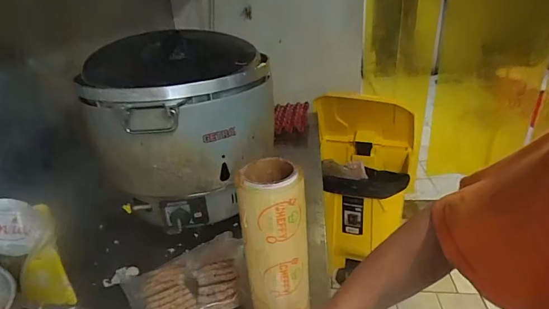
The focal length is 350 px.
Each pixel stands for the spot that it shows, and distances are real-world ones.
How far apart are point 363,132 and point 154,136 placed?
3.848 feet

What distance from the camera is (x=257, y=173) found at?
1.829 ft

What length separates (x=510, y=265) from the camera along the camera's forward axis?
292 millimetres

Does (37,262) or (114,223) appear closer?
(37,262)

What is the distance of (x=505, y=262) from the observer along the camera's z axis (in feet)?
0.98

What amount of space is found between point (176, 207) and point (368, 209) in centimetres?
95.3

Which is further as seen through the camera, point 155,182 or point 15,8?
point 15,8

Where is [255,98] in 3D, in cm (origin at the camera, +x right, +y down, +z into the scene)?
(-4.3, -12.3, 78.4)

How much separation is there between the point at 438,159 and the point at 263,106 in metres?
1.60

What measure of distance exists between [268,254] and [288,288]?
3.12 inches

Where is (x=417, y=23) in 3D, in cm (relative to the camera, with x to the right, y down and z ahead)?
(96.0, -87.7, 237.6)

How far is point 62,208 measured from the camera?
0.89 meters

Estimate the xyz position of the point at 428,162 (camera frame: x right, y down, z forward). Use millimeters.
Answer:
(911, 48, 2090)

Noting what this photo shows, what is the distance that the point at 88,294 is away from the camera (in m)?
0.72

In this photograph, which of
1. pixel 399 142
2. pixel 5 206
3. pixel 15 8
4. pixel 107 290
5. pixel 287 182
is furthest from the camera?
pixel 399 142

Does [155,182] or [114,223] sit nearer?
[155,182]

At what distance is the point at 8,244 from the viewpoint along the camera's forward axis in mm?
619

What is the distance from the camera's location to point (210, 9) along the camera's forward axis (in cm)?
195.2

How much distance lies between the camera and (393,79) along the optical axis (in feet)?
7.41

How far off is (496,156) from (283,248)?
2.11 m

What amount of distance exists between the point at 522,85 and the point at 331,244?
1277 millimetres

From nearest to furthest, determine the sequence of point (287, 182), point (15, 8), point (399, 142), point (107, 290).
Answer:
point (287, 182) → point (107, 290) → point (15, 8) → point (399, 142)

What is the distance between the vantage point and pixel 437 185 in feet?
7.13
